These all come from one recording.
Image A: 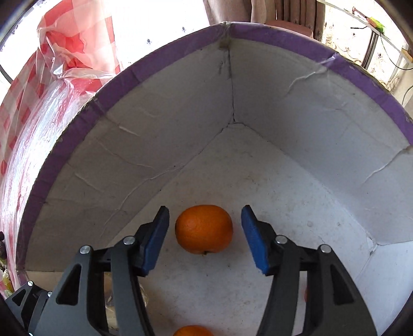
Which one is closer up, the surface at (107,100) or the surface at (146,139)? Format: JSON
{"answer": "surface at (107,100)"}
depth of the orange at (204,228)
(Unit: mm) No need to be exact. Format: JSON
{"answer_mm": 105}
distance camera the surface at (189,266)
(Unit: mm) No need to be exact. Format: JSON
{"answer_mm": 129}
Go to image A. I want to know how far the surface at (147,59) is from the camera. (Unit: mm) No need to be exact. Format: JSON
{"answer_mm": 71}
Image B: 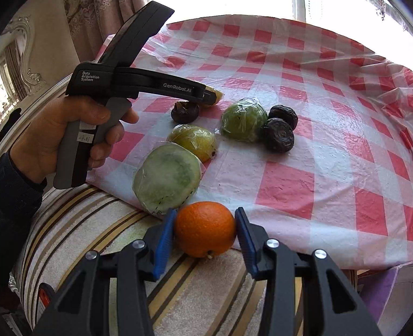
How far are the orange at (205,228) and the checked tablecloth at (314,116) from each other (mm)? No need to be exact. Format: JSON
{"answer_mm": 243}
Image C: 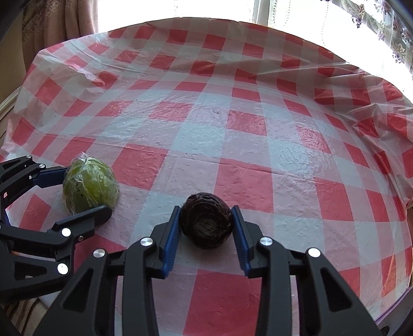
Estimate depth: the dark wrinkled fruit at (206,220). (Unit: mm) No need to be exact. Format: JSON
{"answer_mm": 103}
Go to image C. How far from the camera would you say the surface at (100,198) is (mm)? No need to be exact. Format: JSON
{"answer_mm": 113}
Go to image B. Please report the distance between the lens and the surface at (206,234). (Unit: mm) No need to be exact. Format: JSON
{"answer_mm": 95}
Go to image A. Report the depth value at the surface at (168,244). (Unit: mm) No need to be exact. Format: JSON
{"answer_mm": 140}
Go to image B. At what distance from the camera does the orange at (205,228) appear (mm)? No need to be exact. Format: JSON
{"answer_mm": 96}
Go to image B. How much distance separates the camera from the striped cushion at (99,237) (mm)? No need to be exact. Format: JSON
{"answer_mm": 111}
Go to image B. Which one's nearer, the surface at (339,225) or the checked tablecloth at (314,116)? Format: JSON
{"answer": "surface at (339,225)"}
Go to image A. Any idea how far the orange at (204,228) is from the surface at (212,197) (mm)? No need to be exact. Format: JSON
{"answer_mm": 49}
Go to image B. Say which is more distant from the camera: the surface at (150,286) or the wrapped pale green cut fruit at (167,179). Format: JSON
{"answer": "wrapped pale green cut fruit at (167,179)"}
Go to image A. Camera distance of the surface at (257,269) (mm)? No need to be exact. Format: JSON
{"answer_mm": 116}
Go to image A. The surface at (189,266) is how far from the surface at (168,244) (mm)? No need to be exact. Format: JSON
{"answer_mm": 30}
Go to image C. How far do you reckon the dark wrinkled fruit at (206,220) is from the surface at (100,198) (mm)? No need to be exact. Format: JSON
{"answer_mm": 88}
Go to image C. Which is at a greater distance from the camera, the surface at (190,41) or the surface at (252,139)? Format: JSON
{"answer": "surface at (190,41)"}
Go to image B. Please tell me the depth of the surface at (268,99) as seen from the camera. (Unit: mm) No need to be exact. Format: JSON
{"answer_mm": 256}
